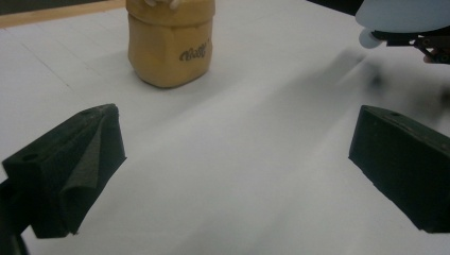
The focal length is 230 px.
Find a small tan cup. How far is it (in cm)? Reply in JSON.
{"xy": [171, 44], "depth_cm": 19.2}
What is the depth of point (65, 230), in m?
0.059
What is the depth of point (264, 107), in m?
0.220
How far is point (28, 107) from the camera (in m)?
0.184
